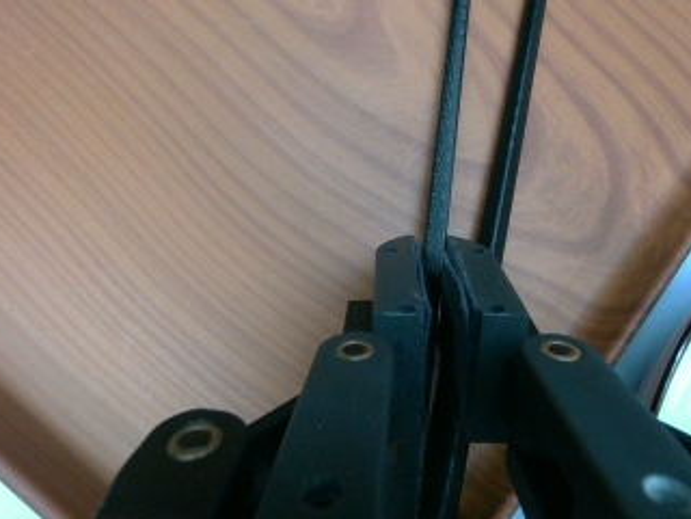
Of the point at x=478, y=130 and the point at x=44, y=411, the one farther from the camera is the point at x=478, y=130.
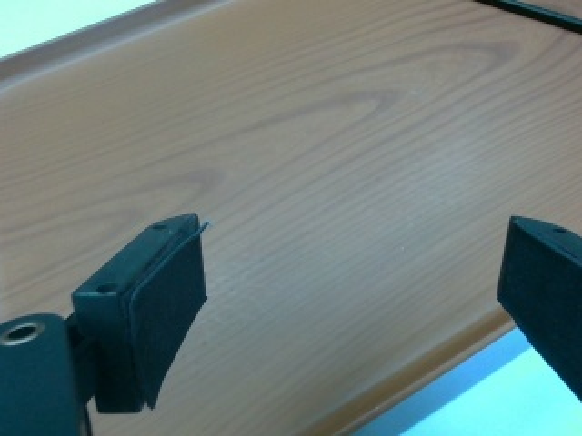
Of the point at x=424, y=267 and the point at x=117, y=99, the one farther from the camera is the point at x=117, y=99.
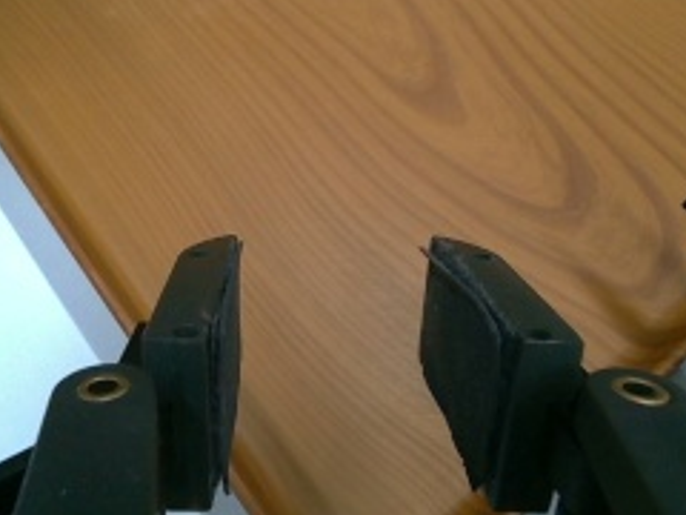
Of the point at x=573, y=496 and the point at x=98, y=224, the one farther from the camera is the point at x=98, y=224.
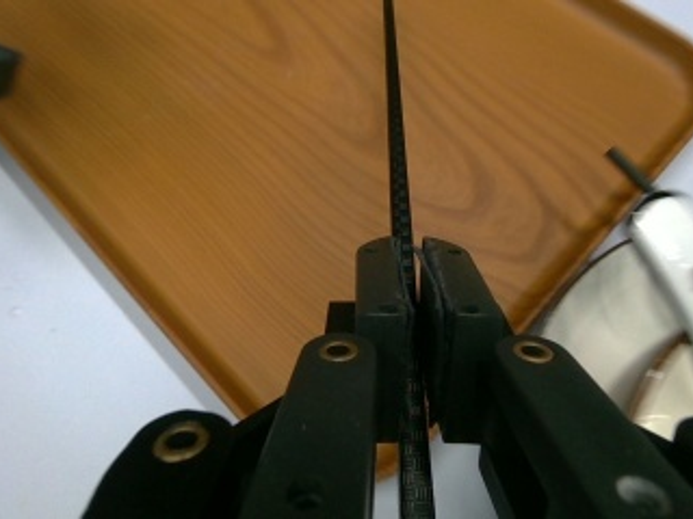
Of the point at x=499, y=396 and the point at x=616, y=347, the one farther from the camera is the point at x=616, y=347.
